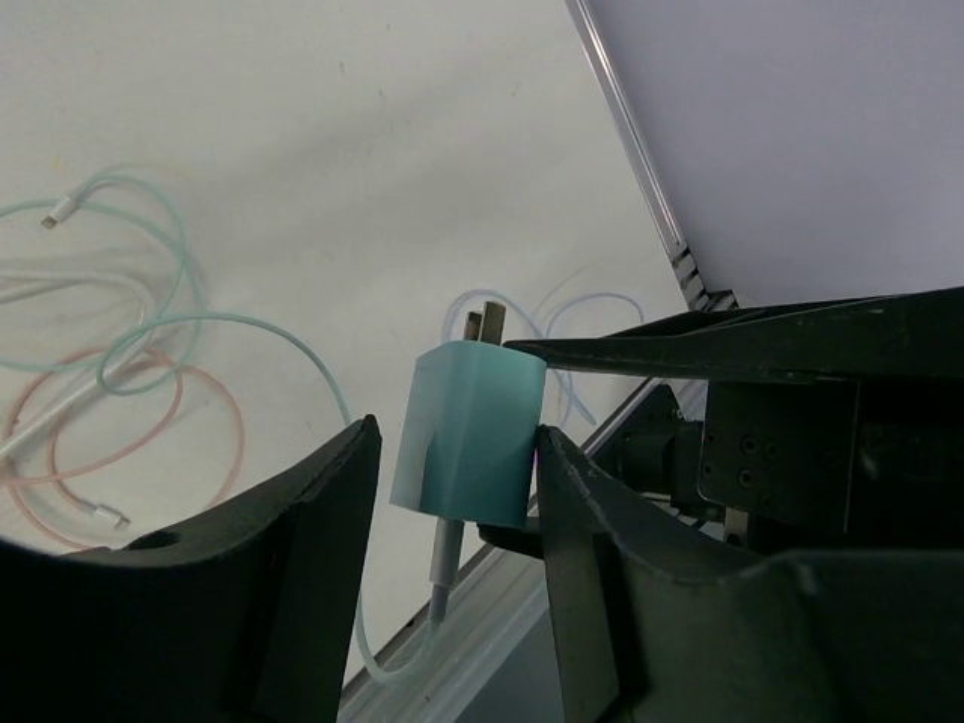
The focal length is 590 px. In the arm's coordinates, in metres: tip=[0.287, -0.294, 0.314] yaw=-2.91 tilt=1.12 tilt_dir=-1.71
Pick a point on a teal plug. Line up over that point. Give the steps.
Teal plug: at (466, 440)
Going straight down, the gripper lands at: (456, 435)
Offset right in the picture: about -0.004 m
Offset up in the picture: about -0.001 m
Picture right, in the arm's axes = (cos(yaw), sin(yaw)) = (cos(-2.91), sin(-2.91)) = (-0.973, -0.230)
Picture up, in the arm's axes = (-sin(yaw), cos(yaw)) = (0.230, -0.973)
Move = offset right * picture right + offset up * picture up = -0.004 * (-0.973, -0.230) + (-0.001) * (0.230, -0.973) = (0.004, 0.002) m
New position = tip + move = (0.287, -0.294) + (0.004, 0.002) = (0.291, -0.292) m
Distance to move = sqrt(0.004^2 + 0.002^2) = 0.004 m
Already lined up (within 0.02 m)? 0.004 < 0.02, so yes
